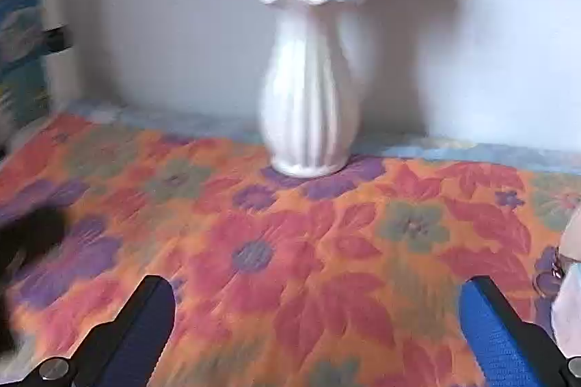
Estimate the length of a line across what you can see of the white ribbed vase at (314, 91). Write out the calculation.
Real size ~ 9.1 cm
Edge pixels: (262, 85), (361, 97)
Size in the image = sqrt((361 - 262)**2 + (97 - 85)**2) = 100 px
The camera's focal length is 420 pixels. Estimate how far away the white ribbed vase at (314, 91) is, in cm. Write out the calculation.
Depth = focal length * real size / size in the image = 420 * 9.1 / 100 = 38.2 cm
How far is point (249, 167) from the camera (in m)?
0.416
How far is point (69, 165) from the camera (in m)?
0.418
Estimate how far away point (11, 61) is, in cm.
47.4
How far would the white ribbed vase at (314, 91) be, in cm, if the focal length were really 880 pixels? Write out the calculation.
Depth = focal length * real size / size in the image = 880 * 9.1 / 100 = 80.1 cm
